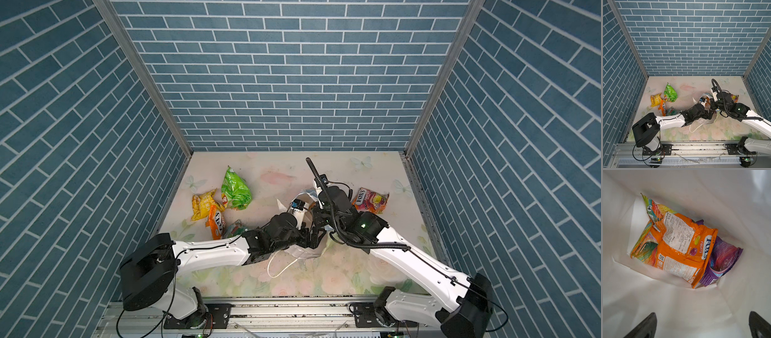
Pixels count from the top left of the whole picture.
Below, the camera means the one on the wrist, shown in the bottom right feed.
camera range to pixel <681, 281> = 23.0 centimeters
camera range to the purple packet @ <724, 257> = 19.0 centimeters
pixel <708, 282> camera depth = 21.7 centimeters
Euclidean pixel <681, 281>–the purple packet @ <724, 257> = 11.5 centimeters
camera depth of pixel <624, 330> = 16.1 centimeters
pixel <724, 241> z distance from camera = 19.7 centimeters
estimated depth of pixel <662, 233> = 21.5 centimeters
